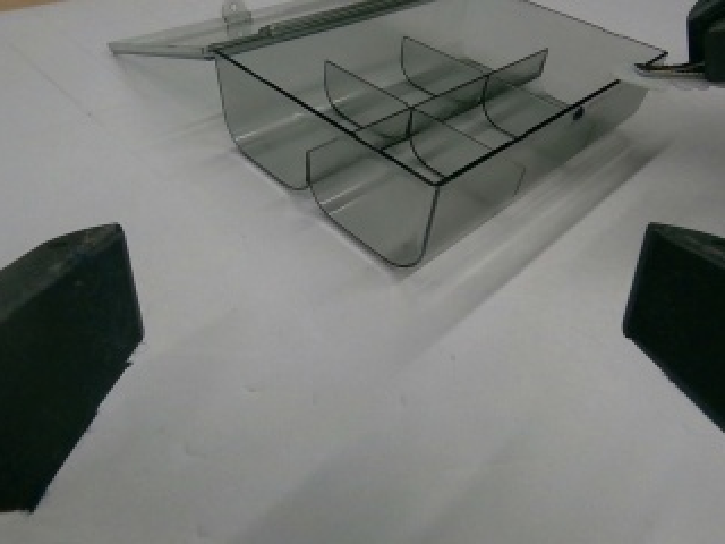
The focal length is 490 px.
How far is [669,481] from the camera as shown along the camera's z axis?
14.1 cm

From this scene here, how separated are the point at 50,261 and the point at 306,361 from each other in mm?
98

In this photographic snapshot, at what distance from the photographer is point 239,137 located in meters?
0.226

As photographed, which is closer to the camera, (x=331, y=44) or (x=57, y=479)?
(x=57, y=479)

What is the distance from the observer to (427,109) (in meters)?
0.229

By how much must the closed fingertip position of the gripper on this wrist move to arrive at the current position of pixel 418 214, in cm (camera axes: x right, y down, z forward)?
(1.4, -1.4, 5.4)

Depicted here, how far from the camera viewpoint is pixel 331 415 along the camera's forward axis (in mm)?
144

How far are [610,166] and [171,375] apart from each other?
0.748 ft

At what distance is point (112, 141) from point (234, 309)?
12.1 cm

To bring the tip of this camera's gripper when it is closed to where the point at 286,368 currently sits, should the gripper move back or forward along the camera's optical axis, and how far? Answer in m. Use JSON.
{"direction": "forward", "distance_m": 0.046}

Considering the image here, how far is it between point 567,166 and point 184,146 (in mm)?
188

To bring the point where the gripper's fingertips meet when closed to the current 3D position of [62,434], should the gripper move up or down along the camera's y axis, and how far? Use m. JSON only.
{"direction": "down", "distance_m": 0.026}

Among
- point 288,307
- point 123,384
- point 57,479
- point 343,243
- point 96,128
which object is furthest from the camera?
point 96,128

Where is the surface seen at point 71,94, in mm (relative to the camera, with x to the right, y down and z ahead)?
(-153, -94, 256)

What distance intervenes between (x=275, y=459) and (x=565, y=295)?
12.1 centimetres

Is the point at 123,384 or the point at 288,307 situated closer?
the point at 123,384

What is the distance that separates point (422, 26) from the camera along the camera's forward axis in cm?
28.7

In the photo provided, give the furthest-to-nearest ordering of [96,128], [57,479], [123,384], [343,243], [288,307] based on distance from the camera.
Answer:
[96,128] > [343,243] > [288,307] > [123,384] > [57,479]

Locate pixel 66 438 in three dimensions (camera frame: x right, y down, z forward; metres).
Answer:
(-0.039, 0.022, 0.064)

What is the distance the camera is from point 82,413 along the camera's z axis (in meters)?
0.067

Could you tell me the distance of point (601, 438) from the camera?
0.148m

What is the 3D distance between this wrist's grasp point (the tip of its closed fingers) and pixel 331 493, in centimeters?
6.8

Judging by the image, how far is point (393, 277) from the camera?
0.607ft

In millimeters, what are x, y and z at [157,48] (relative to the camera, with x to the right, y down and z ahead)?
(-120, -131, 285)

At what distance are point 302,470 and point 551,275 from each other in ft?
0.396

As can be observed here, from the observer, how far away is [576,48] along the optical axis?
0.893 ft
